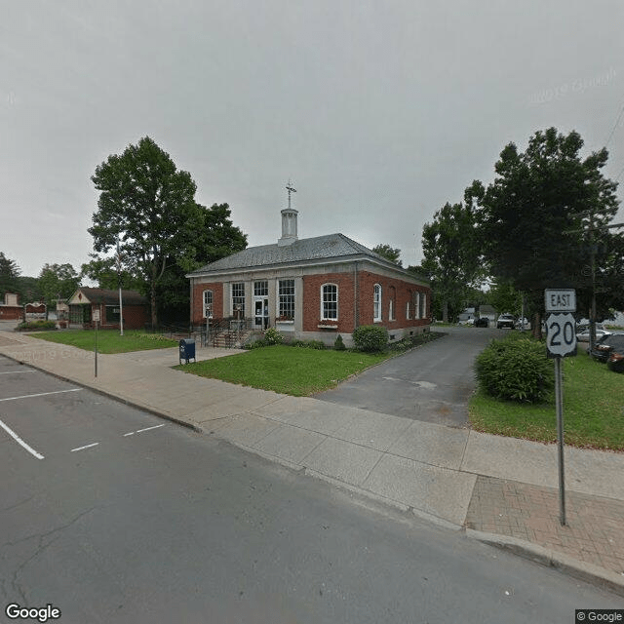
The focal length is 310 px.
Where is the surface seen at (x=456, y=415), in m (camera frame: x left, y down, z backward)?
(-3.34, 2.39, -7.07)

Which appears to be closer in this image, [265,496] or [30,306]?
[265,496]

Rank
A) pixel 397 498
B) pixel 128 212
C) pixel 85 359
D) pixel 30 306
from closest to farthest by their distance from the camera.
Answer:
pixel 397 498 → pixel 85 359 → pixel 128 212 → pixel 30 306

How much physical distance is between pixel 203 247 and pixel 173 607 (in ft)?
107

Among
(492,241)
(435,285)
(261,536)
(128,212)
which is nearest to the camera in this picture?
(261,536)

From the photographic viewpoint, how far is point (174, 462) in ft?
16.6

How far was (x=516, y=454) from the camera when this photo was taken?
5180 mm

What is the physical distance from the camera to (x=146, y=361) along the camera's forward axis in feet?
46.5

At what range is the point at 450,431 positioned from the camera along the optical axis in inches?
243

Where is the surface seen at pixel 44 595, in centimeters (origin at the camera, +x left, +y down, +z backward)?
(231, 244, -265)

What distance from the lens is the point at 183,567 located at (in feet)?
9.60

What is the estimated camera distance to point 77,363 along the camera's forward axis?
45.2ft

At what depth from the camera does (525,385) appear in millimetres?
7512

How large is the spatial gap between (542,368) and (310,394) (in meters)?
5.83

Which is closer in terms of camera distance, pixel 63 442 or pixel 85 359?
pixel 63 442

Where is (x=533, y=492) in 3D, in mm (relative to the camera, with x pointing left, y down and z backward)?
(-2964, 2416, -4102)

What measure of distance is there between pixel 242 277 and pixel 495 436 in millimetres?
18879

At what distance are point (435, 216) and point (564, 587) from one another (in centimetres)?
4010

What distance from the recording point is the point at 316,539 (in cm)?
336

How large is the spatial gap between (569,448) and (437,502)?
3.22m

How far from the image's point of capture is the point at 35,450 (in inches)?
215

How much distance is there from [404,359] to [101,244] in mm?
29920

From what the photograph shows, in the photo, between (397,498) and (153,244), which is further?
(153,244)
